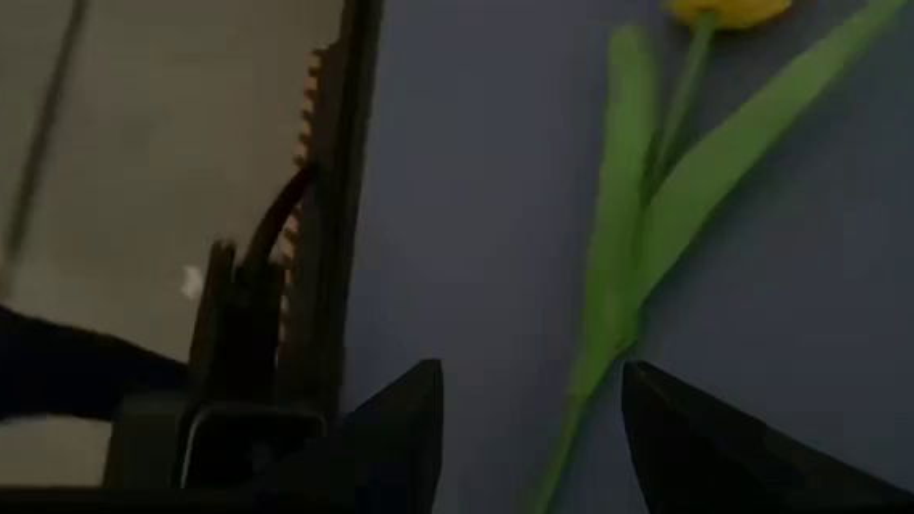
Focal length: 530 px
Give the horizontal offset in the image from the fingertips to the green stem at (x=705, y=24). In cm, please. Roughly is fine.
Right 4 cm

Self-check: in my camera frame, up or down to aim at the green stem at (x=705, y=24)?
Up

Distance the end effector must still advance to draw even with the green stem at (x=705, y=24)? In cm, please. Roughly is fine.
5 cm

